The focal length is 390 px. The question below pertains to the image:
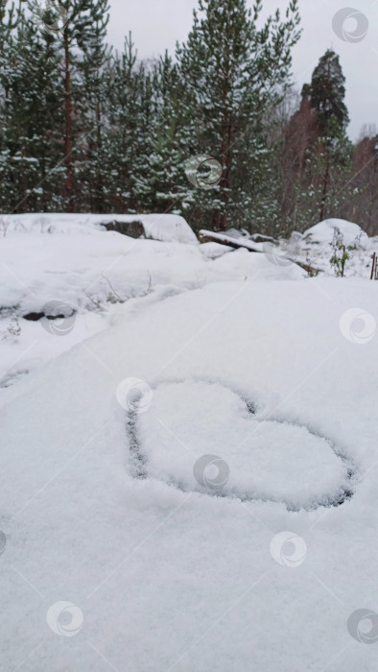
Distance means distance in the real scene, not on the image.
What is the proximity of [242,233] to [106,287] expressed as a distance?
9.66m

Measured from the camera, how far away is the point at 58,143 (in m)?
12.2

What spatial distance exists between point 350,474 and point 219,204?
36.3 ft

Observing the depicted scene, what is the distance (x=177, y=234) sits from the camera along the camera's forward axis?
23.8 feet

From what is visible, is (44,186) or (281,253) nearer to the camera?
(281,253)

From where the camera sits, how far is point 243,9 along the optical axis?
9352 mm

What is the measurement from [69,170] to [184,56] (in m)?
4.56

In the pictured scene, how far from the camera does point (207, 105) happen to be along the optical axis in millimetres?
10555

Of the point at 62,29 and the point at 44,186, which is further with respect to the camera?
the point at 44,186

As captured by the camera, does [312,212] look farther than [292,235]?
Yes

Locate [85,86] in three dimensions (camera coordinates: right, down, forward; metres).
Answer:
(-3.02, -7.29, 11.30)

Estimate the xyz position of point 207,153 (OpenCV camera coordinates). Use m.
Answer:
(0.53, -5.21, 11.02)

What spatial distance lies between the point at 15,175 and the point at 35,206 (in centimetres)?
111

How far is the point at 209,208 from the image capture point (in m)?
11.3

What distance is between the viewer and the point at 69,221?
7.20 metres

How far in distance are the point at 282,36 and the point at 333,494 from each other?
12.2 metres

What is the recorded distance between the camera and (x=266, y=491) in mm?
1154

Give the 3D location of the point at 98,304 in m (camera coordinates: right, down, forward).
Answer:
(-0.83, -0.29, 3.56)

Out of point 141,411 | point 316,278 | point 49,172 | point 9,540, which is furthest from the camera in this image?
point 49,172

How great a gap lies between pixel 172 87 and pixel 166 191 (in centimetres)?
285

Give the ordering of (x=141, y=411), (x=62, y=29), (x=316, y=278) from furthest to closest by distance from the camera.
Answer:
(x=62, y=29) → (x=316, y=278) → (x=141, y=411)

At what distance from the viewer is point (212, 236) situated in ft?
25.0

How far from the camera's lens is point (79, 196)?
13750mm
